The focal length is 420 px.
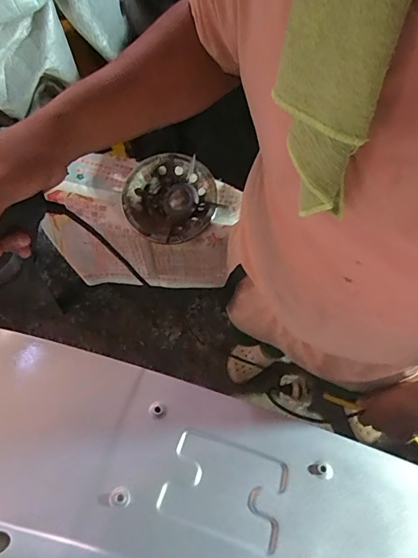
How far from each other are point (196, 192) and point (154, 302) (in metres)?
0.726

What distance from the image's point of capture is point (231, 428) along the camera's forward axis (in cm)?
56.2

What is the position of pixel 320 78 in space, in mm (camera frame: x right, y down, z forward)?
(61, -109, 226)

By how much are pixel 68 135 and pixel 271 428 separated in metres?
0.441

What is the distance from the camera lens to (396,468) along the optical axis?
21.84 inches

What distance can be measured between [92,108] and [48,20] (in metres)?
1.171

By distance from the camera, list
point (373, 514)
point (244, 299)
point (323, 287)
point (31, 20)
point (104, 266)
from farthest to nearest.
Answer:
point (31, 20), point (104, 266), point (244, 299), point (373, 514), point (323, 287)

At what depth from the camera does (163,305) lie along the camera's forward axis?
1542 millimetres

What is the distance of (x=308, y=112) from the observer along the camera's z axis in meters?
0.238

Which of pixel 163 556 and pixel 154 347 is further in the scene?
pixel 154 347

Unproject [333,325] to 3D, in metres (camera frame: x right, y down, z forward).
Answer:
(0.132, 0.050, 0.444)

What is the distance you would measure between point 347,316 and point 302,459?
237 millimetres

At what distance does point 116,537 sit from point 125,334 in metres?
1.073

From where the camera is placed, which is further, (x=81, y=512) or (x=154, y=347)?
(x=154, y=347)

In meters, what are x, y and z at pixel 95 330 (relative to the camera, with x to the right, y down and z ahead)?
(-0.406, 0.183, 1.488)

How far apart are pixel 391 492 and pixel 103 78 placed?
589 mm

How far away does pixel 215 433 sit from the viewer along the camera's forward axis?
554mm

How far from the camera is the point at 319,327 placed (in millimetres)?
470

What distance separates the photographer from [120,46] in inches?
59.47

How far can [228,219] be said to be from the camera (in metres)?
0.907

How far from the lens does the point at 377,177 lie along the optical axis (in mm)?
282

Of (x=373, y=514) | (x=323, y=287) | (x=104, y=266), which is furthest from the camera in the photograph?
(x=104, y=266)

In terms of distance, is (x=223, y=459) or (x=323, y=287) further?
(x=223, y=459)
